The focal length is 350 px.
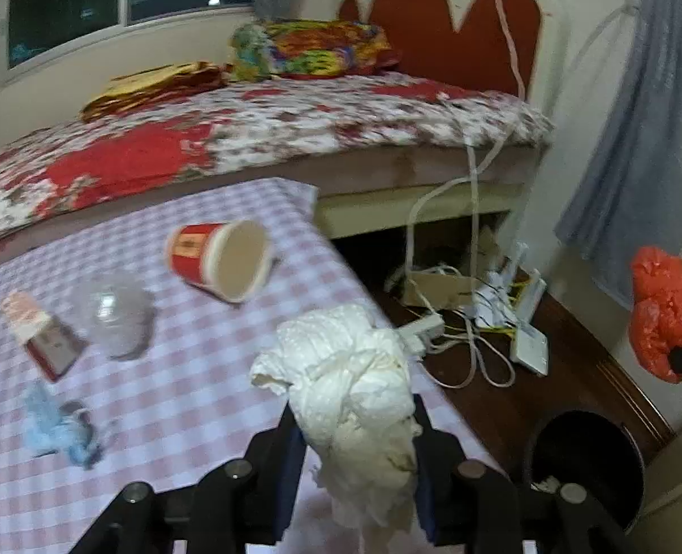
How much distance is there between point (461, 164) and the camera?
2.283 feet

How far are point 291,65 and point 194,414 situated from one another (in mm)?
1299

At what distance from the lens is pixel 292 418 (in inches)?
3.87

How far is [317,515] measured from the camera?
0.511ft

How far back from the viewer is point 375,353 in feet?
0.35

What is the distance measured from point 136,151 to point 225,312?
0.38 meters

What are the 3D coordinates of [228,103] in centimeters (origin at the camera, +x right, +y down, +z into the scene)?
(-25.3, -39.8, 68.6)

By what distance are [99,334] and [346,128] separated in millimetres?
493

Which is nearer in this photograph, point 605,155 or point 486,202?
point 605,155

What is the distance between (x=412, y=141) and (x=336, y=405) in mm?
610

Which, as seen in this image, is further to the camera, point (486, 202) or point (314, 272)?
point (486, 202)

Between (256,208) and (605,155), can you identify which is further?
(605,155)

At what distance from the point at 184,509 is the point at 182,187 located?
1.672ft

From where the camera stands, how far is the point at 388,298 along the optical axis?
0.95 m

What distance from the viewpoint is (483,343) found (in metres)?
0.83

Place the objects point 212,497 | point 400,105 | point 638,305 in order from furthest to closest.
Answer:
point 400,105 > point 638,305 > point 212,497

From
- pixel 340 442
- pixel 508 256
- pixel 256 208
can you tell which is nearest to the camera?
pixel 340 442

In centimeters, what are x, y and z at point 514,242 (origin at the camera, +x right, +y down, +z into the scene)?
(53.6, -11.7, 97.6)

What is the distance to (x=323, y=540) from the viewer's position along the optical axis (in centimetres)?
14.4

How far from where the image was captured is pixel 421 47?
3.440ft

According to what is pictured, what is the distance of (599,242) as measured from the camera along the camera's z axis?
22.50 inches

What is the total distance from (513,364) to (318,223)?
0.59 metres

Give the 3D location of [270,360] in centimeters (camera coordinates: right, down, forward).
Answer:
(-2.6, 3.0, 12.1)
